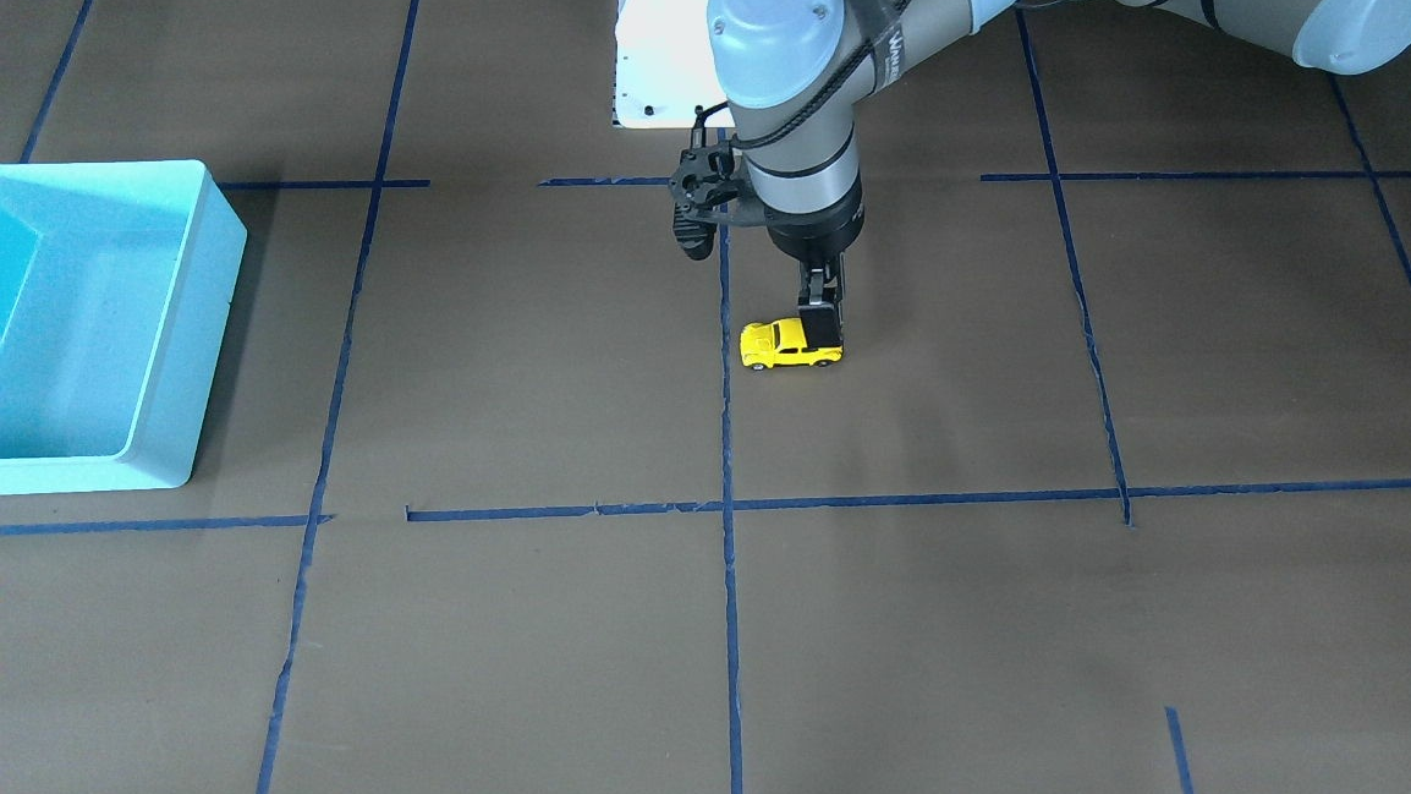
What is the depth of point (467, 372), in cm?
88.1
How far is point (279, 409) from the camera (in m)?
0.855
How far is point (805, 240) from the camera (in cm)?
59.4
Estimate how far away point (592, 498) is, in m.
0.830
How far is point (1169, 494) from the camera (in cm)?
85.7
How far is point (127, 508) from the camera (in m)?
0.810
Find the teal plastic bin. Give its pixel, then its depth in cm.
(119, 280), 90.1 cm
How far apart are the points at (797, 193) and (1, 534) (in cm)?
81.8
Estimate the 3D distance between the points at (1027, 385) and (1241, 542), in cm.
25.9
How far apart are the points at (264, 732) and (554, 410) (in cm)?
37.6
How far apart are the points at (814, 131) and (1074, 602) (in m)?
0.533
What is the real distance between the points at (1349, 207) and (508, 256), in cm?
99.5
